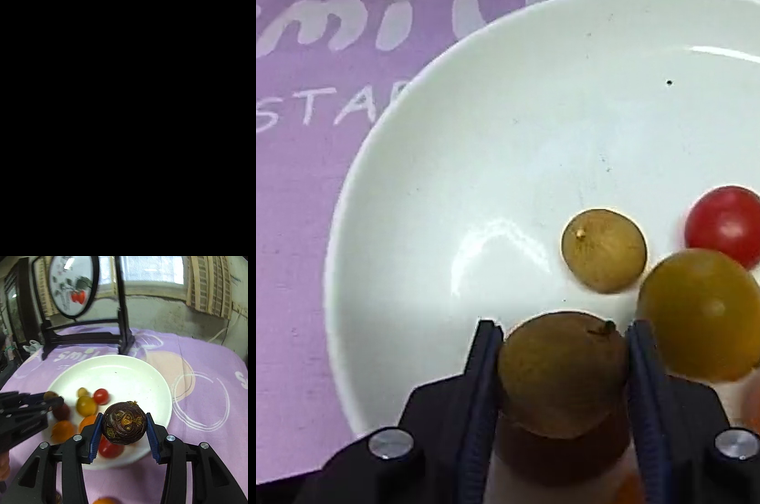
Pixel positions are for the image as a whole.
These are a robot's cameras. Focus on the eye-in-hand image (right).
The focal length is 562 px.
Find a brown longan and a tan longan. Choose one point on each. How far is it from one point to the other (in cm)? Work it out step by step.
Brown longan: pixel (562, 372), depth ≈ 10.2 cm
Tan longan: pixel (603, 251), depth ≈ 16.9 cm
Difference across the image ≈ 2.1 cm
Depth difference = 16.9 − 10.2 = 6.7 cm
Straight-line distance = √(difference across the image² + depth difference²) = √(2.1² + 6.7²) = 7.0 cm
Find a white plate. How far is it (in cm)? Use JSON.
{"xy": [661, 93], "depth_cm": 23.4}
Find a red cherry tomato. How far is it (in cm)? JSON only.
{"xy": [729, 226], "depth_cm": 17.2}
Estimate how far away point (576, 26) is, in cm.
23.0
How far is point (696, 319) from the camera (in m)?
0.148
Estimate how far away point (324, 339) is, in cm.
17.6
